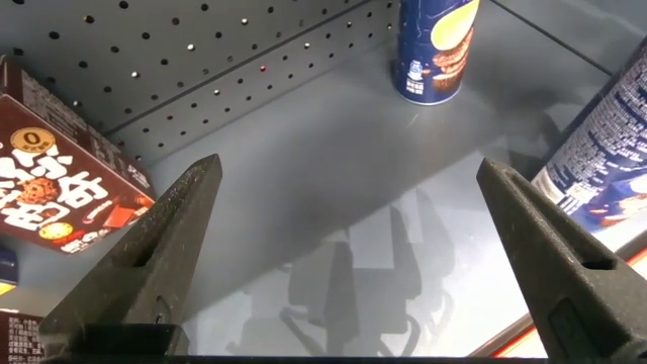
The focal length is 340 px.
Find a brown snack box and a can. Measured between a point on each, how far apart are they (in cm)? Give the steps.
Brown snack box: pixel (21, 325), depth ≈ 13.5 cm
Can: pixel (437, 20), depth ≈ 24.0 cm
Difference in the image plane ≈ 26.8 cm
Depth difference = 24.0 − 13.5 = 10.5 cm
Straight-line distance = √(difference in the image plane² + depth difference²) = √(26.8² + 10.5²) = 28.8 cm
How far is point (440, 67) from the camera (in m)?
0.278
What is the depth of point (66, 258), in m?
0.291
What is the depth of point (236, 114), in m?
0.339
